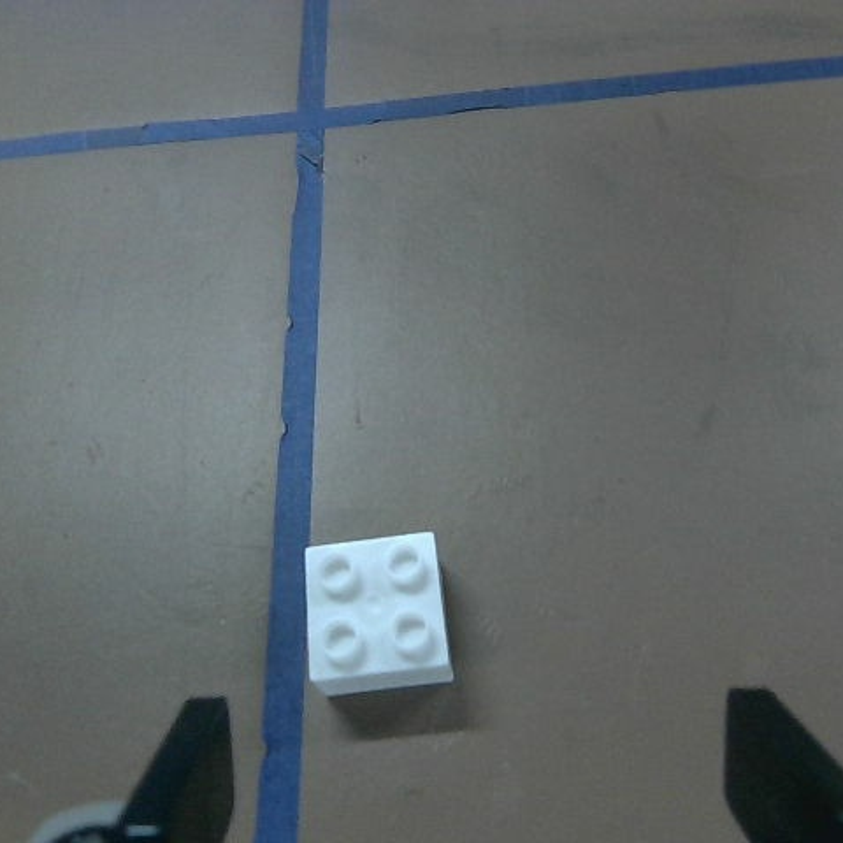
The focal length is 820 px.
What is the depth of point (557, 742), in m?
0.19
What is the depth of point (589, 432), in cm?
22.5
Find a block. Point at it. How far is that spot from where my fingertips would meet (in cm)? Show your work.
Where the fingertips would meet: pixel (472, 715), depth: about 16.0 cm
Block: pixel (376, 615), depth: about 18.9 cm
Ahead = object depth - fingertip depth = 18.9 - 16.0 = 2.9 cm
Right of the fingertips: about -2.0 cm
Down from the fingertips: about -1.3 cm
Straight-line distance = sqrt(ahead^2 + right^2 + down^2) = sqrt(2.9^2 + (-2.0)^2 + (-1.3)^2) = 3.8 cm
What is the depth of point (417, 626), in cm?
18.7
